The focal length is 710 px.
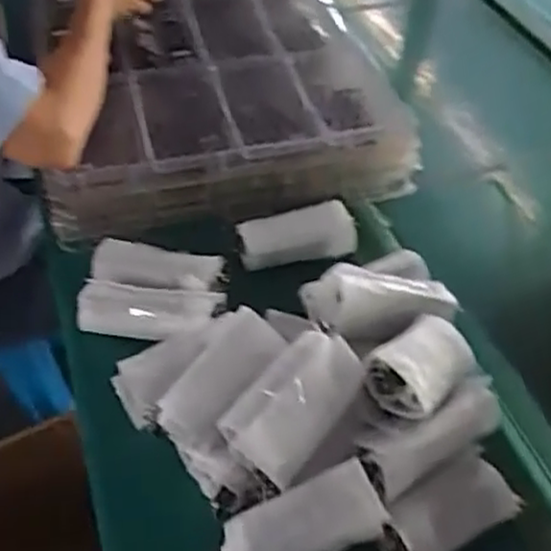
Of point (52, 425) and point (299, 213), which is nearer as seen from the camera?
point (299, 213)

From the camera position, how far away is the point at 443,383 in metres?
0.570

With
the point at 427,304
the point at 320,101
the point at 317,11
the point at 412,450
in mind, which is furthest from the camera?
the point at 317,11

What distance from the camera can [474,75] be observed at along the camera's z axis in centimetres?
141.2

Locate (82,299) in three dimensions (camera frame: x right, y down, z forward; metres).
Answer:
(-0.177, 0.022, 0.661)

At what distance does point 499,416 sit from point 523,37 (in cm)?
100.8

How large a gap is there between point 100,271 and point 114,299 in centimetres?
5.3

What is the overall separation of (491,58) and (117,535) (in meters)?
1.144

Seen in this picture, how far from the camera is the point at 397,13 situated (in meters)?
1.247

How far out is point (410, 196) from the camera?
0.851 m

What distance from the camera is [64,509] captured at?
3.283ft

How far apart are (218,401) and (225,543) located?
0.335 ft

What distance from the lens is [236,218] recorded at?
76.7cm

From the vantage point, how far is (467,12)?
4.345 ft

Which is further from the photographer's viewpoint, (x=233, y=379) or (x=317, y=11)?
(x=317, y=11)

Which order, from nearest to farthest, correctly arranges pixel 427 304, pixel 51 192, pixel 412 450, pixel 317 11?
pixel 412 450
pixel 427 304
pixel 51 192
pixel 317 11

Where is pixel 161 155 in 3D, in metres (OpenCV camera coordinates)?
(-0.118, -0.126, 0.741)

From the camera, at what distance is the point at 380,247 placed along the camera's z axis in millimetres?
766

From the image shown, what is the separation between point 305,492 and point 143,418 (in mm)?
157

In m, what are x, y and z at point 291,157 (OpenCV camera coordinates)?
(0.017, -0.126, 0.761)

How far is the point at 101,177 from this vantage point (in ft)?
2.384

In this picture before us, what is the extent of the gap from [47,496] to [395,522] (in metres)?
0.648

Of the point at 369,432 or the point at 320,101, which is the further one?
the point at 320,101
